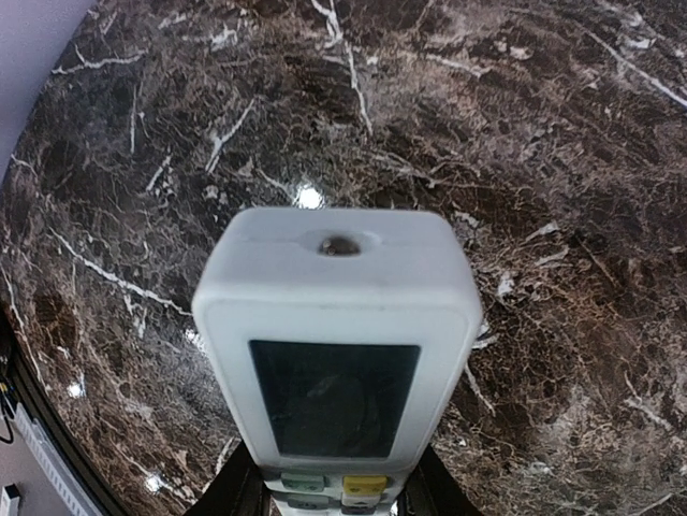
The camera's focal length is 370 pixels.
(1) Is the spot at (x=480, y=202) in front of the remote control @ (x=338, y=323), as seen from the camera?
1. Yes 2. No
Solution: 2
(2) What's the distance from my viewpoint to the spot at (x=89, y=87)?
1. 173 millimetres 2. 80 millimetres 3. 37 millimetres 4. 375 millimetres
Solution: 4
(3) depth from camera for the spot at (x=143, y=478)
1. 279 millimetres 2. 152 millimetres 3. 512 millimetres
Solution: 1
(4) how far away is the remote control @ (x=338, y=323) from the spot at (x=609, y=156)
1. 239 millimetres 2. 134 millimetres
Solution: 1
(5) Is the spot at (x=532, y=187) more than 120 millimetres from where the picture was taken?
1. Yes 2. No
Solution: 1
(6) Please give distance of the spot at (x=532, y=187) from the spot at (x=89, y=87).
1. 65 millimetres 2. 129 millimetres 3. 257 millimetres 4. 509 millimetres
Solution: 4
